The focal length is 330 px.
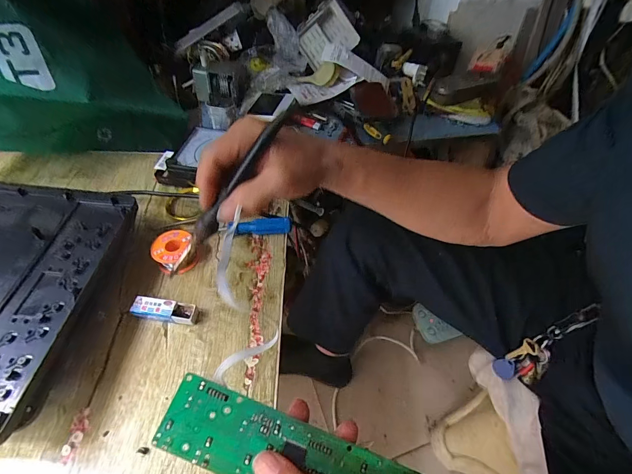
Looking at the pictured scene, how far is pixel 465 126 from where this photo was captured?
74.9 cm

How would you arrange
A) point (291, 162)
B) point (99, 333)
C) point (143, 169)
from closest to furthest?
point (291, 162) → point (99, 333) → point (143, 169)

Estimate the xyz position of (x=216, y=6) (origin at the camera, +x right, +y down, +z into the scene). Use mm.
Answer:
(-230, -532, 751)

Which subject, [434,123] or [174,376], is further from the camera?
[434,123]

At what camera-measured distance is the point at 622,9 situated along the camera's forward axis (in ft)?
2.901

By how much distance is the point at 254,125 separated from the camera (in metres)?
0.285

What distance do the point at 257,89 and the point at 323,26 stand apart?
236mm

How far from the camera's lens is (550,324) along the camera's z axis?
44.8 cm

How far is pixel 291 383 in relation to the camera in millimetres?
776

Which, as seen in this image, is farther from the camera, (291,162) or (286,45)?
(286,45)

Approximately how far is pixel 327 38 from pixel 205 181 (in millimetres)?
677

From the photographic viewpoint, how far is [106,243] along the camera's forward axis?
1.312ft

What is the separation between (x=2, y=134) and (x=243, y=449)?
548mm

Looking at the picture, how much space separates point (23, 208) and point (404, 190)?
473 millimetres

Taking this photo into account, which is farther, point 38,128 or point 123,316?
point 38,128

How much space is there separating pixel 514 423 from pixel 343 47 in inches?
31.94

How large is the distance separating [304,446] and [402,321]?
0.751 m

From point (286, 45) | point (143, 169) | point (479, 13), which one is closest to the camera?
point (143, 169)

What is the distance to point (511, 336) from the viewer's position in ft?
1.553

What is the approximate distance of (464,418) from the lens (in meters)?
0.671

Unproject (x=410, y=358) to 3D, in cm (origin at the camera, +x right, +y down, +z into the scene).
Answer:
(24.7, 31.9, 85.3)

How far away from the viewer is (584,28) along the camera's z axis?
3.133 feet

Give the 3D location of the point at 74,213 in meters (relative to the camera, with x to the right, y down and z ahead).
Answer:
(-0.310, -0.031, 0.416)
